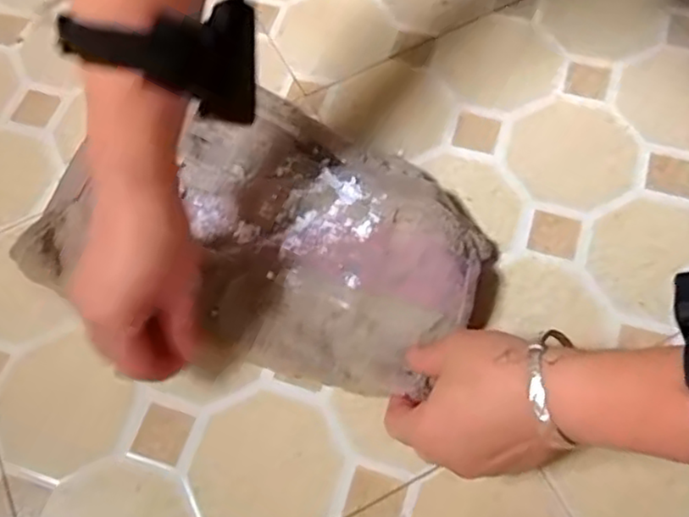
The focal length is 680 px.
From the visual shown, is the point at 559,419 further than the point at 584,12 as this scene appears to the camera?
No

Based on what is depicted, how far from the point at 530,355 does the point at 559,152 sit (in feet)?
0.746

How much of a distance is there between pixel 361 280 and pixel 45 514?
0.244 metres

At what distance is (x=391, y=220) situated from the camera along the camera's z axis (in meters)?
0.449

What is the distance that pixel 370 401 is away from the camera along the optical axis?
435 millimetres

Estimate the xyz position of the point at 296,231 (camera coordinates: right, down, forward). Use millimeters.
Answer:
(-33, -18, 464)

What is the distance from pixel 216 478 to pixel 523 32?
41.5cm

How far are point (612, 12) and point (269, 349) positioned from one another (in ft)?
1.288

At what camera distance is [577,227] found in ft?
1.570

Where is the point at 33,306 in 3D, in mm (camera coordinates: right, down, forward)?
(-217, 33, 471)

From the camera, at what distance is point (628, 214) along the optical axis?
47.9cm

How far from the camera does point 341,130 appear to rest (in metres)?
0.525

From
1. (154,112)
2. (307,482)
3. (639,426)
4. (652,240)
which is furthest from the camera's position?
(652,240)

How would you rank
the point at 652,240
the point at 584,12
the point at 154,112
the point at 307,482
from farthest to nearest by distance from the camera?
the point at 584,12, the point at 652,240, the point at 307,482, the point at 154,112

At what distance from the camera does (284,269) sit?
1.524 ft

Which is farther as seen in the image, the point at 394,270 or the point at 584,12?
the point at 584,12

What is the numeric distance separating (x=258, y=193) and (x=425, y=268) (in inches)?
5.13

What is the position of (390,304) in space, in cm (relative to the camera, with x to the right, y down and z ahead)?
(3.0, 3.0, 44.2)

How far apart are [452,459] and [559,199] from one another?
0.218 metres

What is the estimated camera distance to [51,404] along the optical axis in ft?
1.452

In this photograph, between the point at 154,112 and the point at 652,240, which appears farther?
the point at 652,240

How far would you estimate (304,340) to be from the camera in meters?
0.448

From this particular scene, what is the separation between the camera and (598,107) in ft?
1.707
